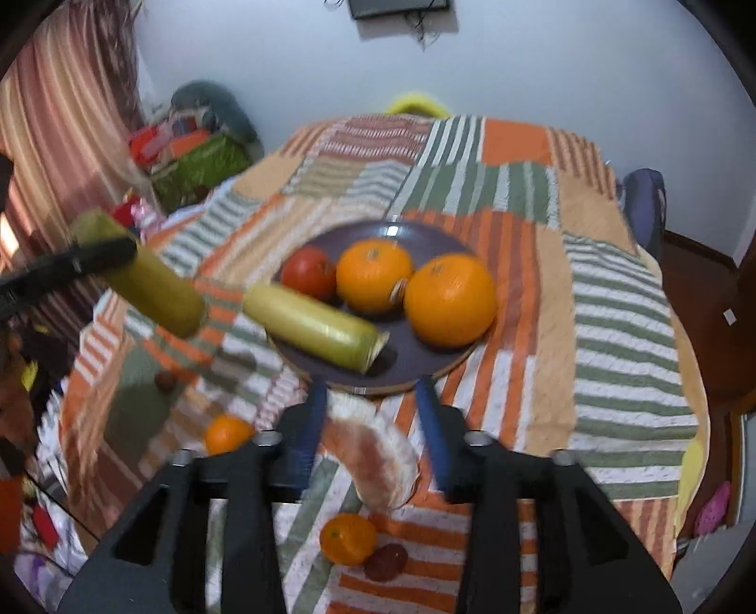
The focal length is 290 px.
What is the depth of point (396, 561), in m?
0.117
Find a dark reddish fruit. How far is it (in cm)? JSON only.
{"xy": [386, 562], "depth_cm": 11.6}
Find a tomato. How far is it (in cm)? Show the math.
Pixel: (308, 274)
Endpoints: (284, 261), (335, 281)
Span in pixels = √((335 - 284)² + (281 - 261)²) = 55 px
True span ≈ 4.6 cm
Depth = focal length · true span / span in pixels = 290 · 4.6 / 55 = 24.3 cm
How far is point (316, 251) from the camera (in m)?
0.236
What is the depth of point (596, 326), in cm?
18.9
